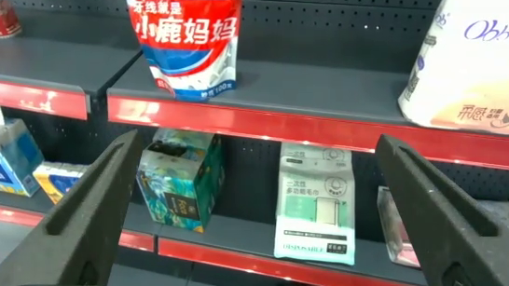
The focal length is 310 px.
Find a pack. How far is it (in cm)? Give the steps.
Pixel: (185, 15)
Endpoints: (140, 42), (237, 42)
Span in pixels = 237 - 140 = 97 px
Physical span ≈ 12.3 cm
Distance = focal length · physical span / span in pixels = 310 · 12.3 / 97 = 39.3 cm
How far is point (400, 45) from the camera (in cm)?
55.0
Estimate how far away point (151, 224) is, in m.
0.682
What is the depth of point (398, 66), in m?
0.494
